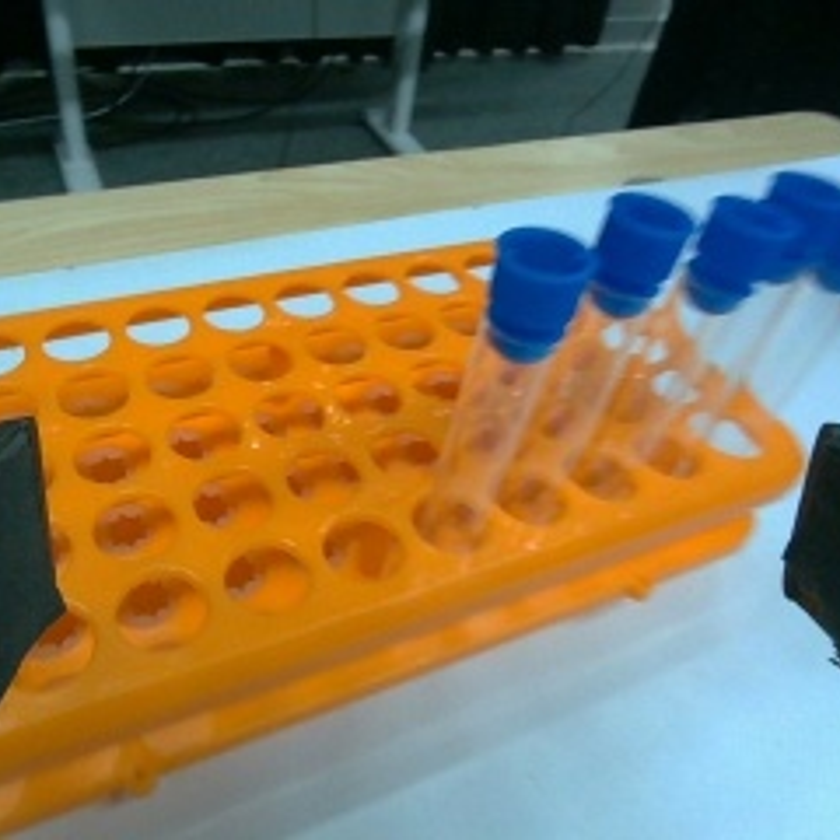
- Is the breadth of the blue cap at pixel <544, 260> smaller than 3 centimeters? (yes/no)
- Yes.
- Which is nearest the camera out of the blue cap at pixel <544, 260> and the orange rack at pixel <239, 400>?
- The blue cap.
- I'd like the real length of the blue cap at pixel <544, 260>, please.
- Around 2.2 centimeters.
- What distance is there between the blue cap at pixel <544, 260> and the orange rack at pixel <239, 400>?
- Around 9.2 centimeters.
